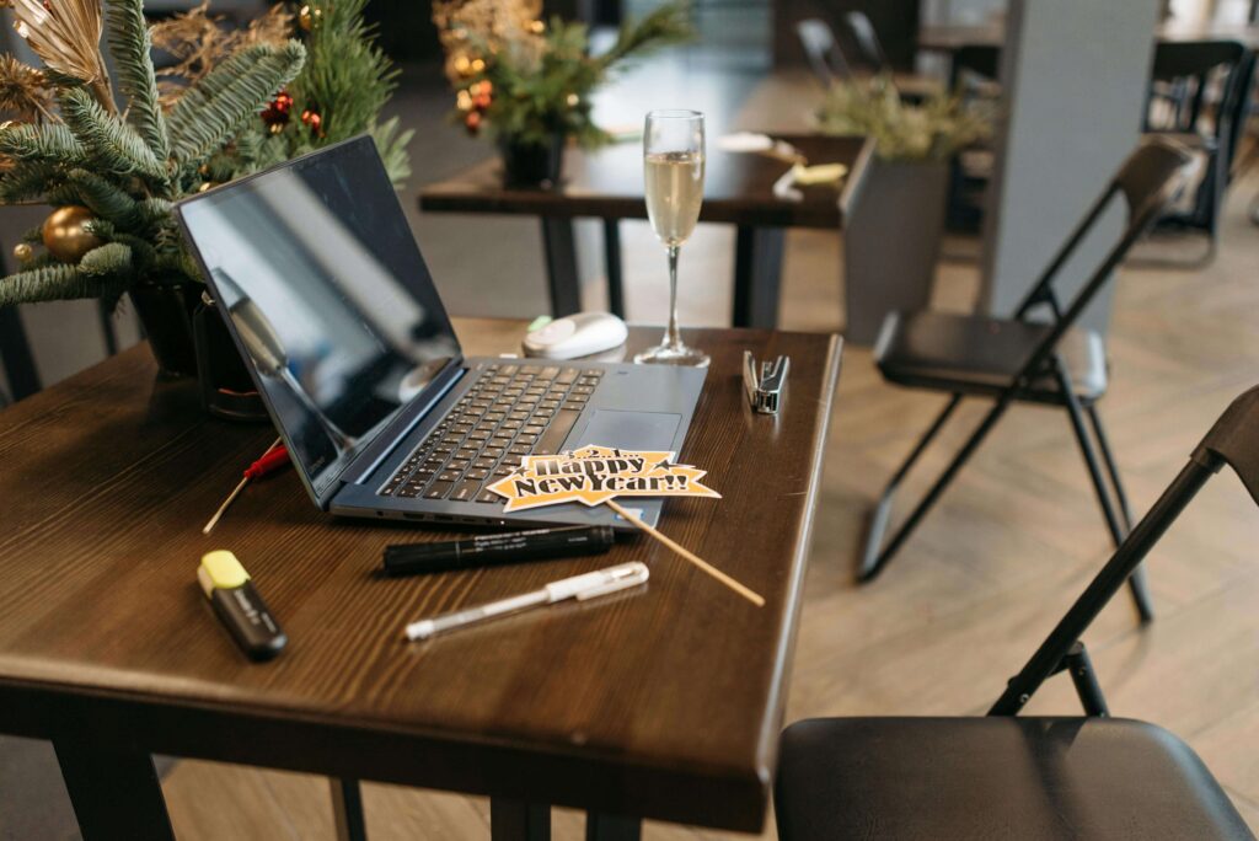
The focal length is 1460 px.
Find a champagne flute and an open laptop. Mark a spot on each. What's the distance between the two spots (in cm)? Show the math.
Champagne flute: at (674, 209), depth ≈ 117.9 cm
Open laptop: at (400, 355), depth ≈ 104.0 cm
Difference across the image ≈ 23.6 cm
Depth difference = 117.9 - 104.0 = 13.9 cm
Distance = √(difference across the image² + depth difference²) = √(23.6² + 13.9²) = 27.4 cm
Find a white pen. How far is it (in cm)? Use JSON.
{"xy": [537, 598], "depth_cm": 82.2}
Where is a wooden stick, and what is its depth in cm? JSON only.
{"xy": [689, 556], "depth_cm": 84.9}
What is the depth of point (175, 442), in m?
1.027
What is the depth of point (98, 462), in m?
0.998
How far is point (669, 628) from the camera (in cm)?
79.7
